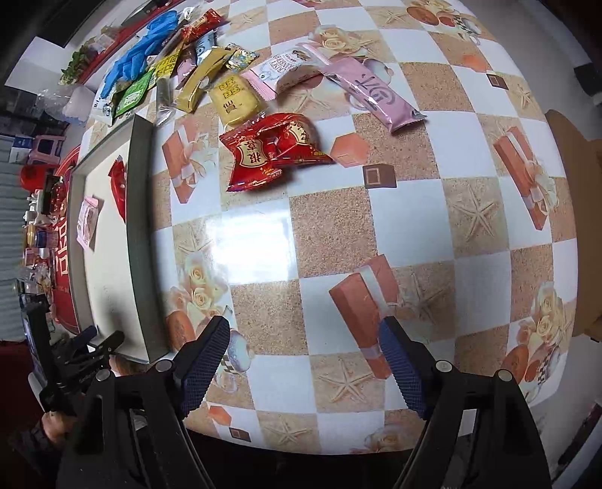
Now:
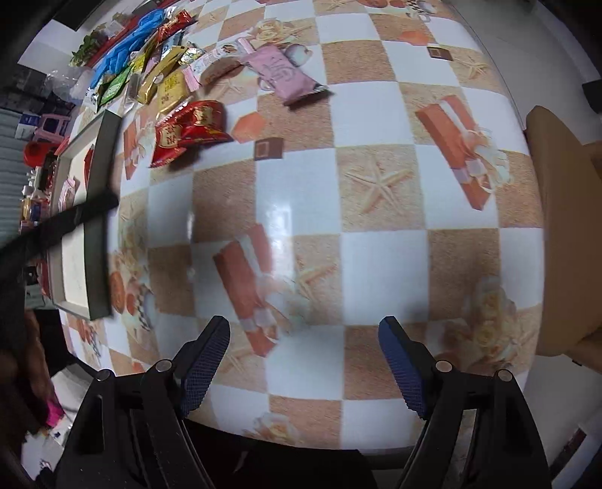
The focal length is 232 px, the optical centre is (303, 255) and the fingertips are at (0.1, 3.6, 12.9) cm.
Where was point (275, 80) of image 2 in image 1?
[375, 101]
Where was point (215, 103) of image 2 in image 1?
[304, 117]
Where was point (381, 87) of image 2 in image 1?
[464, 118]
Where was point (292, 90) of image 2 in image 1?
[397, 115]
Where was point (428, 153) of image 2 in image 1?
[506, 184]
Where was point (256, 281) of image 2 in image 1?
[380, 311]
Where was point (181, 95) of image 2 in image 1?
[255, 105]
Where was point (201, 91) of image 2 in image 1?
[274, 101]
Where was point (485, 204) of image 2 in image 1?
[543, 225]
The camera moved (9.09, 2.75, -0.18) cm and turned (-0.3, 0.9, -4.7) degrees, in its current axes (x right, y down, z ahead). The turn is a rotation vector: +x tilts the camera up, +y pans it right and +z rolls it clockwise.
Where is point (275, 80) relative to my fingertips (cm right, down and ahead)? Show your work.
Match in image 1: (375, 101)
Lens distortion: too large to triangulate
Estimated depth ≈ 15.6 cm
Right of the camera ≈ -2.4 cm
Down from the camera ≈ -15.0 cm
From the fingertips = (right, down, depth) - fingertips = (-2.4, -15.0, 15.6) - (0.1, 3.6, 12.9) = (-2.5, -18.6, 2.7) cm
Would the fingertips close on that exact spot? no
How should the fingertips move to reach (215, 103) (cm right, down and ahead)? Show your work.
Match in image 1: (304, 117)
Lens distortion: too large to triangulate
Estimated depth ≈ 17.2 cm
Right of the camera ≈ -8.3 cm
Down from the camera ≈ -14.3 cm
From the fingertips = (right, down, depth) - fingertips = (-8.3, -14.3, 17.2) - (0.1, 3.6, 12.9) = (-8.4, -17.9, 4.3) cm
Would the fingertips close on that exact spot? no
